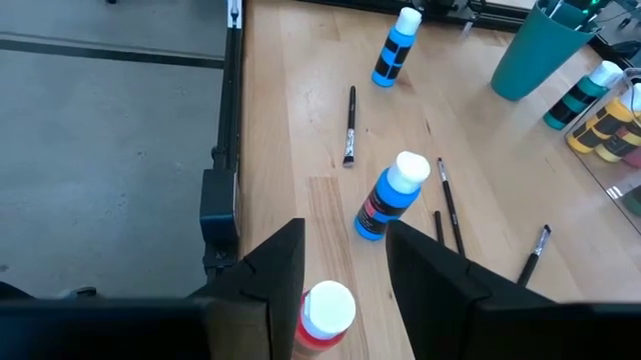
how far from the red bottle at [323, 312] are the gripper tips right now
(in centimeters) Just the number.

7.8

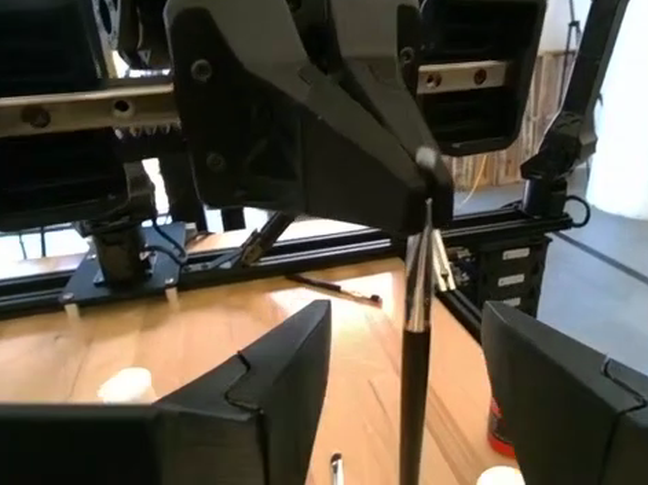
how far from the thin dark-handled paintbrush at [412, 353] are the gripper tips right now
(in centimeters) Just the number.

1.2

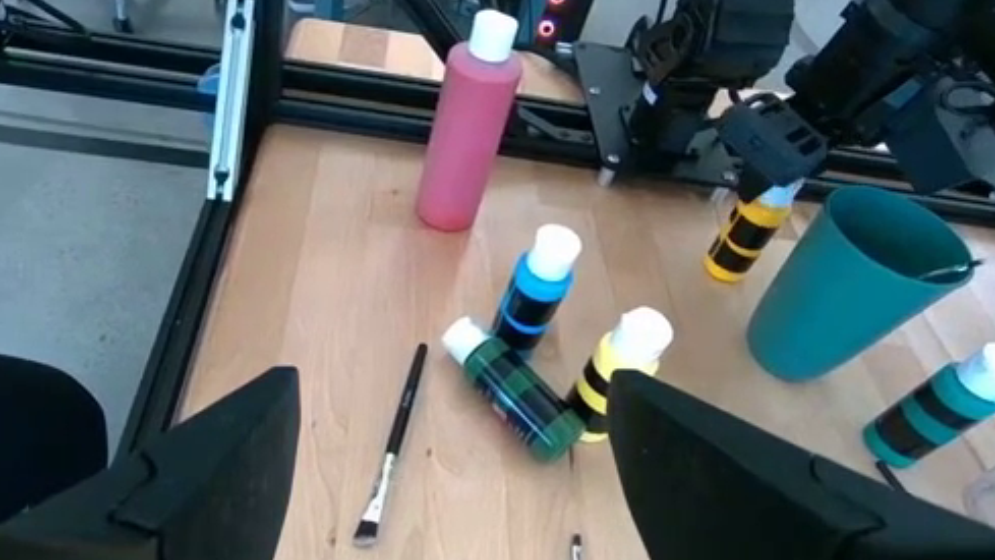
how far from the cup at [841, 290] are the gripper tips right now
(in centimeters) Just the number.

38.3

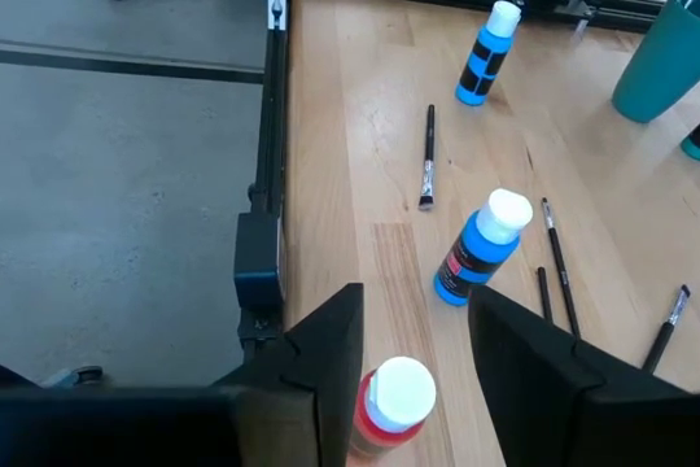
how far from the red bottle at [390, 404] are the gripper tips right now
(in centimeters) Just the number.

7.7

